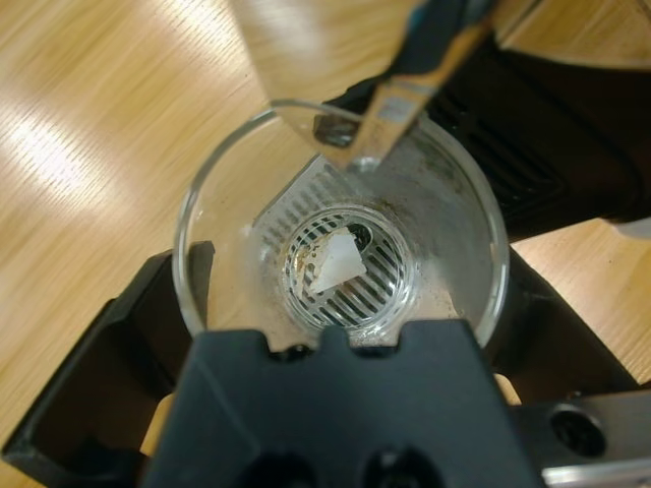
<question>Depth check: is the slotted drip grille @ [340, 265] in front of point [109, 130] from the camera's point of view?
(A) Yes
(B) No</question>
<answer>(A)</answer>
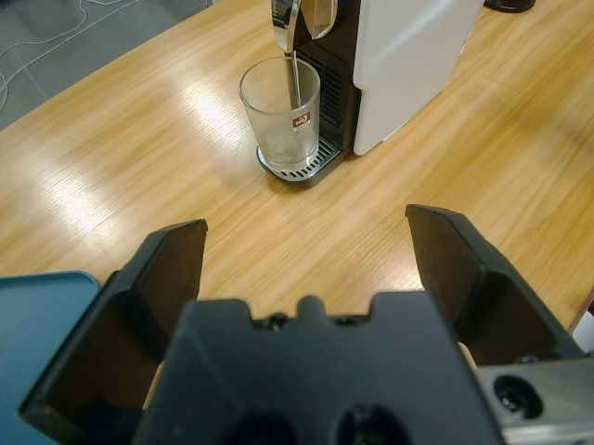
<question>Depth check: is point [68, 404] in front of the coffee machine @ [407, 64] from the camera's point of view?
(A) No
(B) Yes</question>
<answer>(B)</answer>
